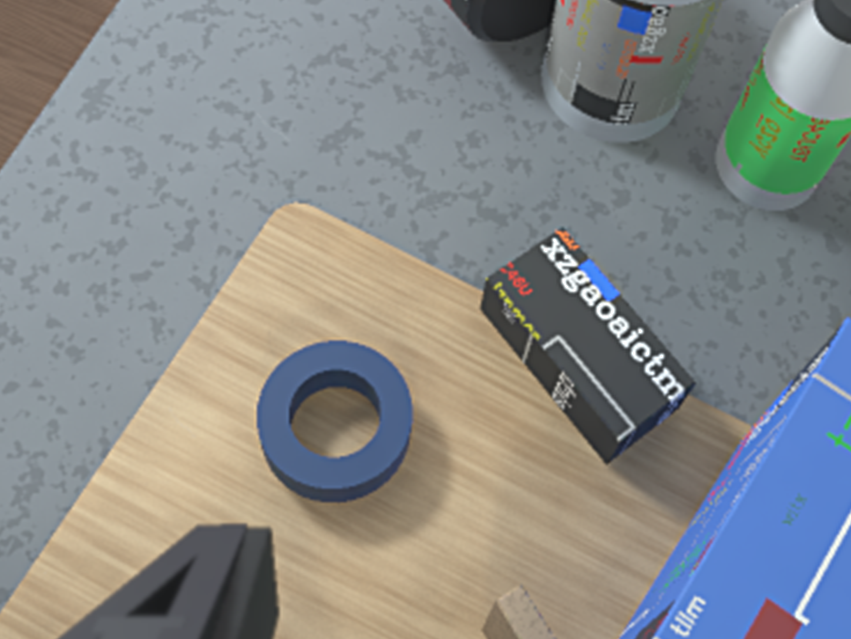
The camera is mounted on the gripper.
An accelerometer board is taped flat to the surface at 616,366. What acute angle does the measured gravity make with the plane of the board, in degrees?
roughly 90°
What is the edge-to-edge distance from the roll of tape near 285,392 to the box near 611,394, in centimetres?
roughly 4.4 centimeters
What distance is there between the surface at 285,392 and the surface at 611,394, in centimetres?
roughly 11.4 centimeters
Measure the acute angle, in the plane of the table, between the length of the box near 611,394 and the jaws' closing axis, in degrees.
roughly 52°
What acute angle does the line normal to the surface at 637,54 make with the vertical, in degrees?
roughly 90°
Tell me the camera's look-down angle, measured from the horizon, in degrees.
roughly 67°
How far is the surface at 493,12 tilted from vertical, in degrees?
roughly 0°
